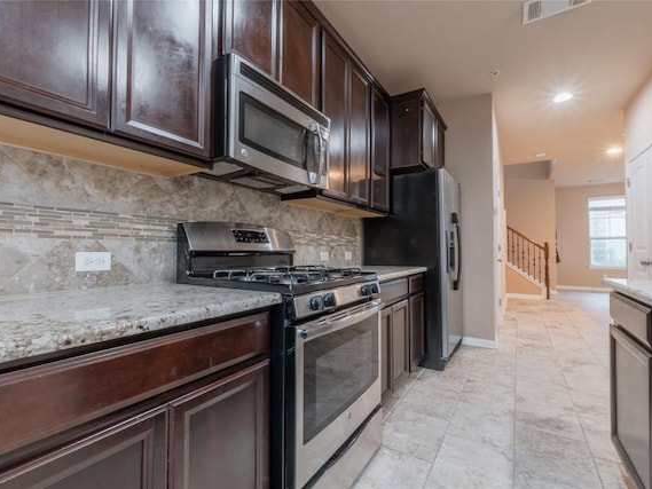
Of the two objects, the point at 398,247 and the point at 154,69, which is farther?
the point at 398,247

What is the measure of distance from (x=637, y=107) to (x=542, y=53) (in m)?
1.65

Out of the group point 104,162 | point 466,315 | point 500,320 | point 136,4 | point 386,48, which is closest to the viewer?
point 136,4

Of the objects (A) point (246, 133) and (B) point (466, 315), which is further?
(B) point (466, 315)

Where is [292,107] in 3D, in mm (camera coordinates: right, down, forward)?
(-172, -712, 1721)

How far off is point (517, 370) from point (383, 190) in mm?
1967

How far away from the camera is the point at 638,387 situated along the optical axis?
4.22 ft

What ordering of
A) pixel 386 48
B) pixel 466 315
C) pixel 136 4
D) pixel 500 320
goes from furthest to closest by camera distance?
pixel 500 320, pixel 466 315, pixel 386 48, pixel 136 4

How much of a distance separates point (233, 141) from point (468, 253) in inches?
121

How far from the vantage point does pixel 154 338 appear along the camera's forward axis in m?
0.82

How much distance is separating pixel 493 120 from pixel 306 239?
8.73 feet

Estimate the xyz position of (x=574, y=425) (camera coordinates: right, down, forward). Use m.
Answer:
(1.51, 1.10, 2.01)

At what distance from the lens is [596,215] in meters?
8.78

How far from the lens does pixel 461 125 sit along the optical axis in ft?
12.4

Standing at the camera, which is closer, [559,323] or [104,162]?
[104,162]

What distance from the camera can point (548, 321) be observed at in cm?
492

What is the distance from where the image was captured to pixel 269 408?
118 cm

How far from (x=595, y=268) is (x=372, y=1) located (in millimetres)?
9563

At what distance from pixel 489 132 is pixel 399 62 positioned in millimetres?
1357

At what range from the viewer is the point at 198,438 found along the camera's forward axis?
915 mm

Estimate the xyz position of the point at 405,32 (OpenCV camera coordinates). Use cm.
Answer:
(61, -164, 257)

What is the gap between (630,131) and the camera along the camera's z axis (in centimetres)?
378

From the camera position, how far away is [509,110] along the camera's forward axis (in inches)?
159
